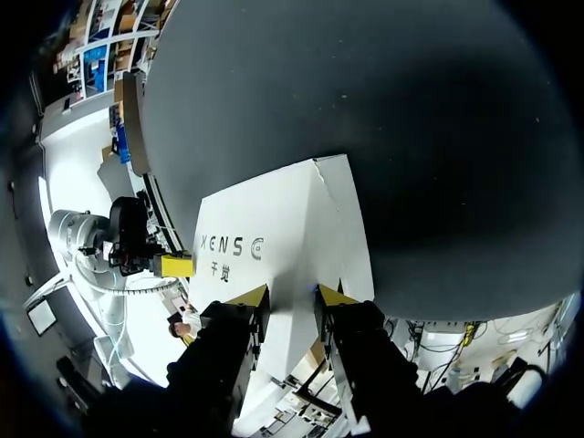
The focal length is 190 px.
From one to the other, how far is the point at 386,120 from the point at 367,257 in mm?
103

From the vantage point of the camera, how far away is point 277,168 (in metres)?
0.187

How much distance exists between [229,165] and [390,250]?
0.700 feet

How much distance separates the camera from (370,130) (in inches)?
4.61

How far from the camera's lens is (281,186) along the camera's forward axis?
0.117 m

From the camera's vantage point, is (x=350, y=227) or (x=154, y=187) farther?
(x=154, y=187)

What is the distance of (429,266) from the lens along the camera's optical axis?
123 millimetres

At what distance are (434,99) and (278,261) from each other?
142mm

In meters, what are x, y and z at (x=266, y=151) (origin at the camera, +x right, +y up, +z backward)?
(-0.028, 0.070, -0.187)

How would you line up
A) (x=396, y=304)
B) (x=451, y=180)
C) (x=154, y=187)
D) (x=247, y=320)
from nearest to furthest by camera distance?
(x=247, y=320)
(x=451, y=180)
(x=396, y=304)
(x=154, y=187)

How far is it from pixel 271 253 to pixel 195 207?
33.9 centimetres

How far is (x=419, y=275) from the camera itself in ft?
0.432

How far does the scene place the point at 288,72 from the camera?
0.133 meters

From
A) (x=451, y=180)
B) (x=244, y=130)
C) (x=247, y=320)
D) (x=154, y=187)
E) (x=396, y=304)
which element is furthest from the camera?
(x=154, y=187)

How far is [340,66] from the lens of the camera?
10.6cm

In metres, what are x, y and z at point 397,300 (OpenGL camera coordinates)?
(0.099, -0.078, -0.154)

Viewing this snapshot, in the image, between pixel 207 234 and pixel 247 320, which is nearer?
pixel 247 320

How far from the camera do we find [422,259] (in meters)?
0.126

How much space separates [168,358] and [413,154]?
373.9 cm

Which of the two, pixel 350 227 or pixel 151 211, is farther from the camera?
pixel 151 211

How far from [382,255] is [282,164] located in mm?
125

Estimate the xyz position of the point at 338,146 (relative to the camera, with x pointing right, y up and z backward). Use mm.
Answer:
(34, 56, -138)

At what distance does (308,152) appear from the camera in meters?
0.157
